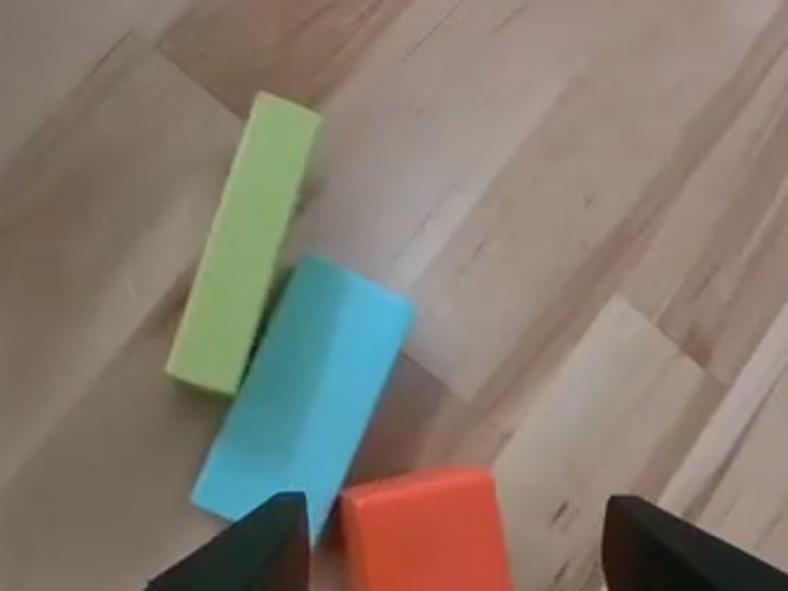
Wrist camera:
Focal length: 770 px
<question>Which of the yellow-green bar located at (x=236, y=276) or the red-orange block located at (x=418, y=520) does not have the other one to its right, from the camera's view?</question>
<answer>the red-orange block</answer>
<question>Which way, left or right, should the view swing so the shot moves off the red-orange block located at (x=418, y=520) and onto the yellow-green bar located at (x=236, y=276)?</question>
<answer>left</answer>
